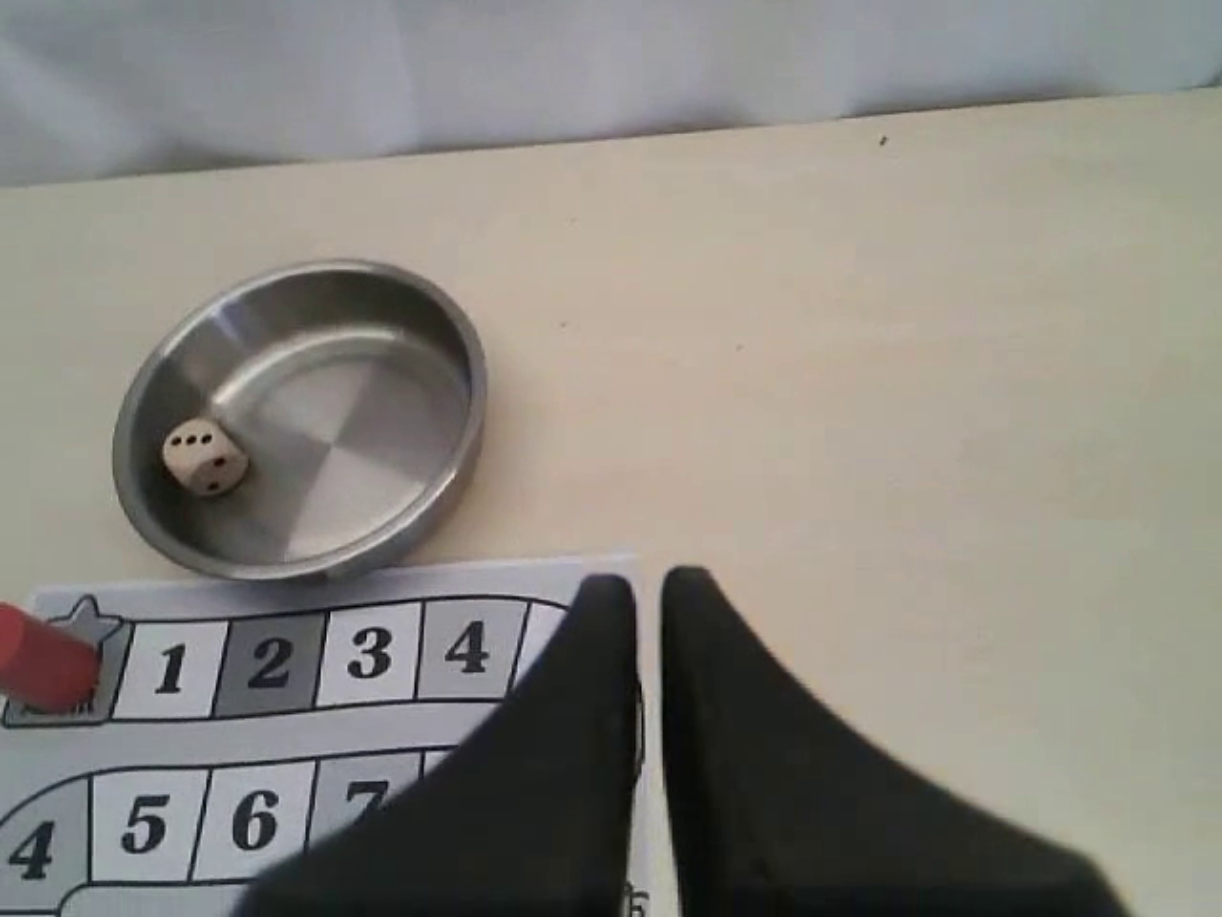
<question>If the image were mistakenly rotated 180 degrees, which side of centre would the steel bowl near (340, 371) land on, right or left?</question>
<answer>right</answer>
<question>Would someone be mistaken to describe the die near (201, 457) as smaller than the steel bowl near (340, 371)?</question>
<answer>no</answer>
